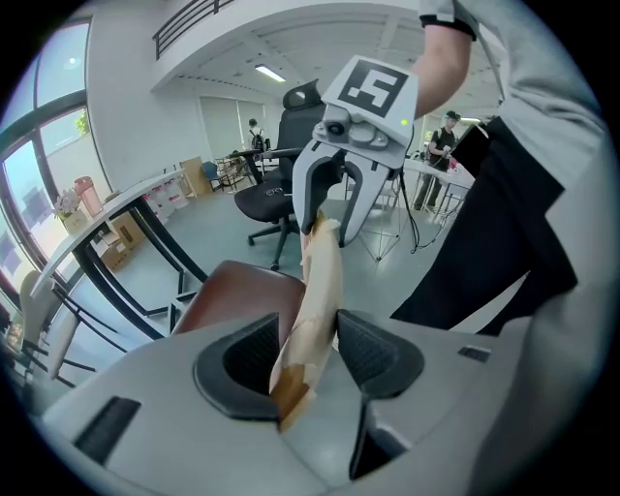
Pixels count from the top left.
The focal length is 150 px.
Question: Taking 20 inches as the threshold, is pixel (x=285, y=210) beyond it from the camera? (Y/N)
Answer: Y

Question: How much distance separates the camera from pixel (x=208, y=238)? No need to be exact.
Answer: Close to 54 inches.

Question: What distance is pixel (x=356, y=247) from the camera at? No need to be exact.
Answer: That's 45 inches.

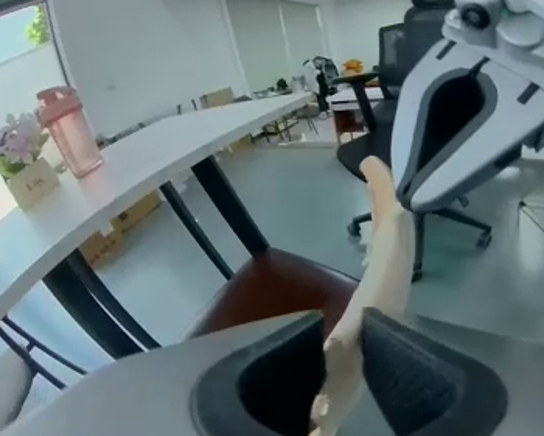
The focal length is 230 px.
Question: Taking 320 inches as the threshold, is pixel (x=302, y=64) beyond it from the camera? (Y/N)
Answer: N

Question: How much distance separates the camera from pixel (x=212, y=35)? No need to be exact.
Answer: Close to 113 inches.

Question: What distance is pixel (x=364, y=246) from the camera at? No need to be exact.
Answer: That's 42 inches.

